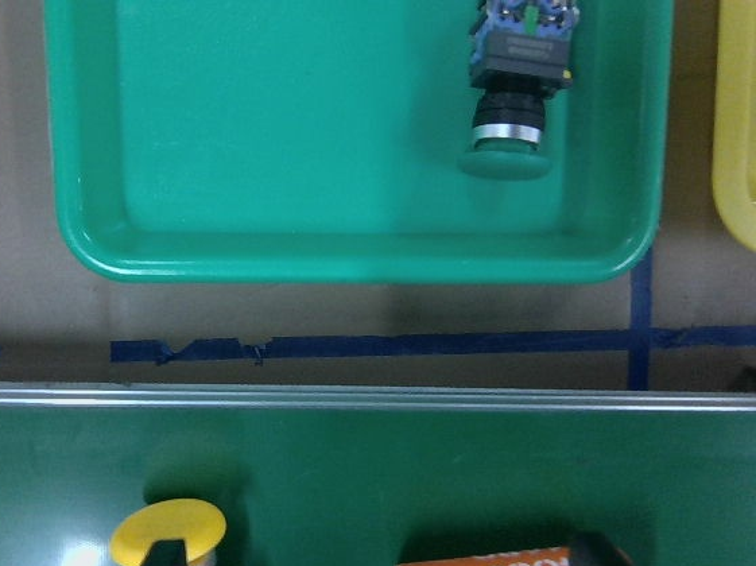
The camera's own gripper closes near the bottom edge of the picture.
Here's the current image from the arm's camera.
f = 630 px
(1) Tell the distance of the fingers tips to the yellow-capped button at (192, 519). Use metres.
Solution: Roughly 0.085 m.
